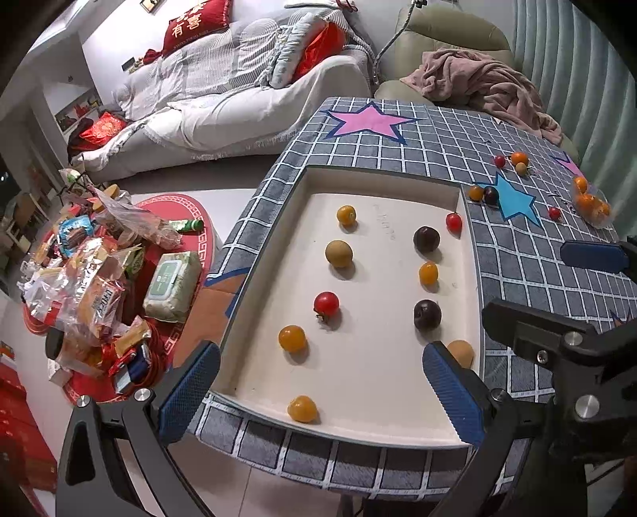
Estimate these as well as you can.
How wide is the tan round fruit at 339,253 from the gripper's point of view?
Close to 1.0 inches.
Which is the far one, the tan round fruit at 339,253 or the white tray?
The more distant is the tan round fruit.
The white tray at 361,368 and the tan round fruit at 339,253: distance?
The distance is about 4.2 inches.
